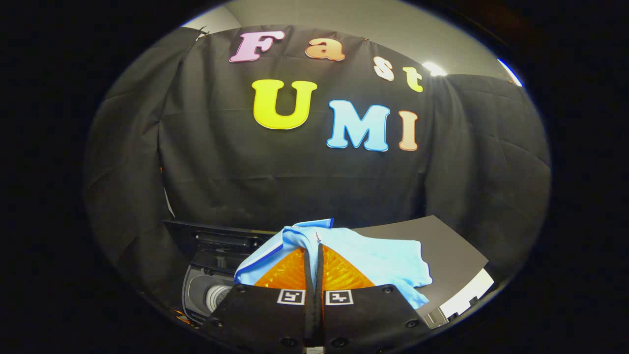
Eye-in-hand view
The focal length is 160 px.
which one is more distant the spot at (442, 241) or the spot at (226, 159)
the spot at (226, 159)
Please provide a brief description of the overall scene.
A fisheye view shows a gripper with two orange fingers and square black-and-white markers in front of a piece of light blue fabric. Behind it hangs a dark cloth decorated with colourful letters. The corners of the image are black because of the circular lens view.
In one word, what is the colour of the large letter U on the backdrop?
Yellow
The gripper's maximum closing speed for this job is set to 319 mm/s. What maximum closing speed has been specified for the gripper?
The maximum closing speed is 319 mm/s.
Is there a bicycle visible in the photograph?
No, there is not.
At what distance from the camera does the spot at (226, 135) appear, in mm?
637 mm
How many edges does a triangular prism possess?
Nine edges.
Depth to the spot at (280, 227), please. Answer in mm.
893 mm
